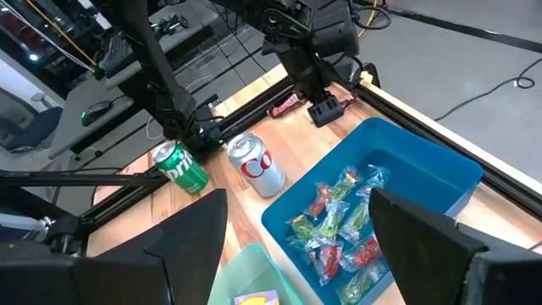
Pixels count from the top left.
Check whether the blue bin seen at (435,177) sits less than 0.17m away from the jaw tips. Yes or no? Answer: no
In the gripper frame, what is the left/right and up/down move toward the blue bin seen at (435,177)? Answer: right 0.230m, then down 0.126m
